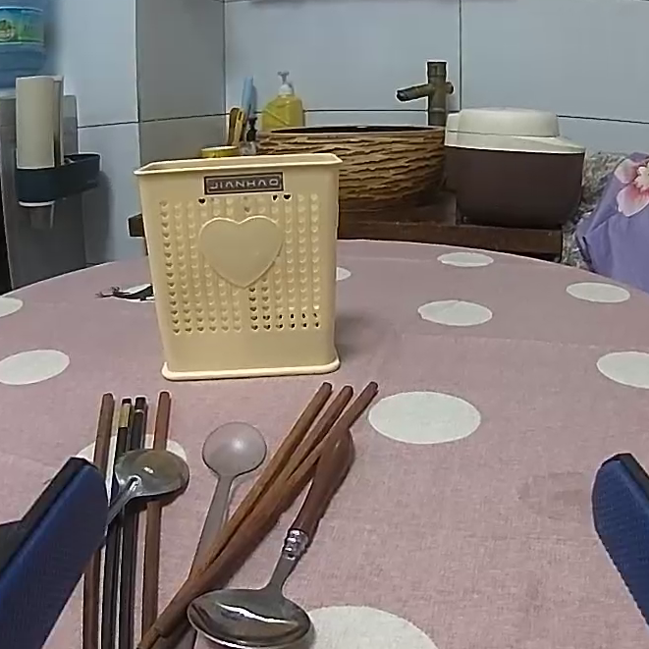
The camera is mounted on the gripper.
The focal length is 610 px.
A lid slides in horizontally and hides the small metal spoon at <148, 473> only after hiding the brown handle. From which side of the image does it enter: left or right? right
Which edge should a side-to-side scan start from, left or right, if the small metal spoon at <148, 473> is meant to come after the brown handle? right
